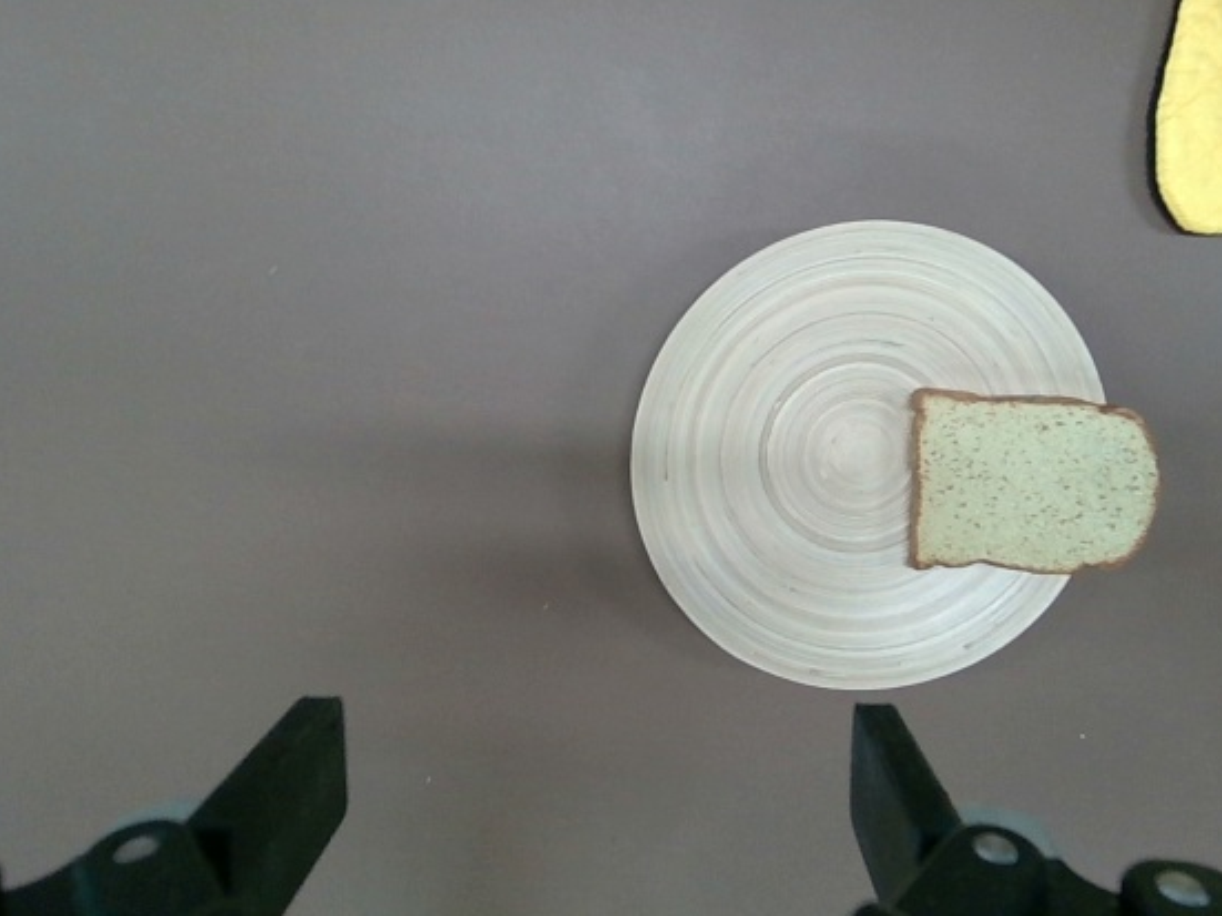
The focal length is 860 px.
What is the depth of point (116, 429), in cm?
54.6
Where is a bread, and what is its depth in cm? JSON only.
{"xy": [1036, 484], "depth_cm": 52.4}
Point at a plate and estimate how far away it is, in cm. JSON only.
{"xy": [770, 466], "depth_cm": 55.8}
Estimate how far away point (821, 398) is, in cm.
55.3
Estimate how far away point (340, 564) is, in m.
0.564
